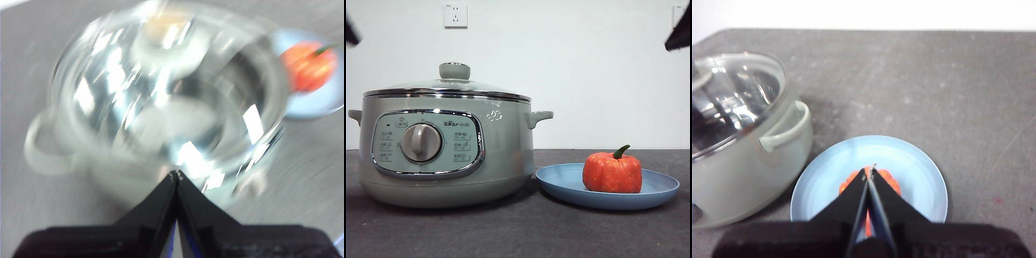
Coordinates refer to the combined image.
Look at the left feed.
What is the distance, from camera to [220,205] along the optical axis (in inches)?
12.09

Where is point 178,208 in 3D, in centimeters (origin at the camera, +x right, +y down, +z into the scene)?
(0.1, 3.5, 10.9)

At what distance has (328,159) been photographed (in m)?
0.337

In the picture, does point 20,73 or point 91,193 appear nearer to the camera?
point 91,193

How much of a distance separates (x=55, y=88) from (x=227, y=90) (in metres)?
0.219

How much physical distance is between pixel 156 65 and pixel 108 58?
11.1 cm

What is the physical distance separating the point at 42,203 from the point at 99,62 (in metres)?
0.197

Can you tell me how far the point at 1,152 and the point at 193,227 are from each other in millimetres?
390

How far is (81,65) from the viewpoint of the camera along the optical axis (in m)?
0.276

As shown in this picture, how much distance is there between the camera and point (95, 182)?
0.332 metres

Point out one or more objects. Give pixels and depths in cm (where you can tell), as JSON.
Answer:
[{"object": "pumpkin", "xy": [309, 67], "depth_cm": 35.8}, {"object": "blurred lid", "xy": [166, 91]}]

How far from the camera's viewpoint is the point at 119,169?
195 millimetres

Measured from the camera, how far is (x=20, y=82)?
44.2cm

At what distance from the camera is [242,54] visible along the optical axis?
0.303 metres

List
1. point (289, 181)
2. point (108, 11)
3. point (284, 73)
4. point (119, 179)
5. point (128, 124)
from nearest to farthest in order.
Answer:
point (119, 179), point (284, 73), point (289, 181), point (128, 124), point (108, 11)

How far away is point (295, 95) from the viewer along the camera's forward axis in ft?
1.288

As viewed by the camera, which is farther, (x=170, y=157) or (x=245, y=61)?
(x=170, y=157)

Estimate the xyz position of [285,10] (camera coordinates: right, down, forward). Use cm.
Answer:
(23.5, -25.5, 52.8)
